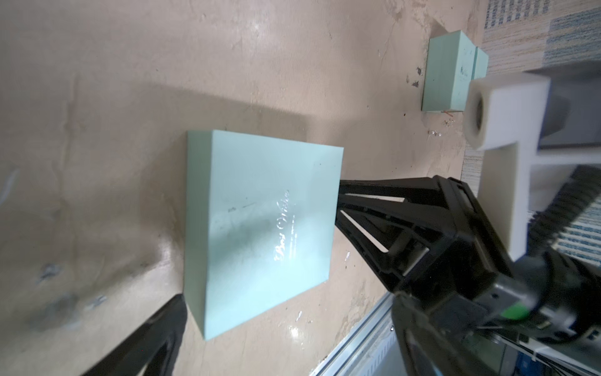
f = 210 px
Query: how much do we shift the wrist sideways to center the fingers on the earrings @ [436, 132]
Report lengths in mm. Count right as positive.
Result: 247
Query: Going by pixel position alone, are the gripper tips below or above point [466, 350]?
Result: above
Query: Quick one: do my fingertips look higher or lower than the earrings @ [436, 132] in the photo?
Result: lower
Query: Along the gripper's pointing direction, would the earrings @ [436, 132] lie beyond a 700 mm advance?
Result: no
